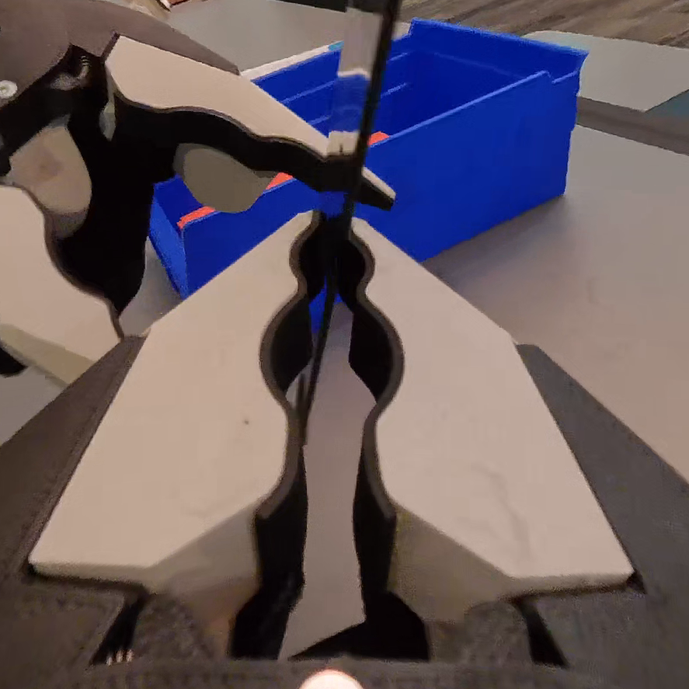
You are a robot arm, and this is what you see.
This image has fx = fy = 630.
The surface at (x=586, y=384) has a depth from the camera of 32.1cm.
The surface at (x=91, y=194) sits 19.8cm from the camera.
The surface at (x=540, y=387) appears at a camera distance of 8.9cm.
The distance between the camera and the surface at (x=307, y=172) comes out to 19.9cm.
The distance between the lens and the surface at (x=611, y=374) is 32.3cm.
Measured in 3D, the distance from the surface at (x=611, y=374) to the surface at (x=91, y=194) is 25.9cm.
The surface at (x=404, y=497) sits 7.4cm from the camera.
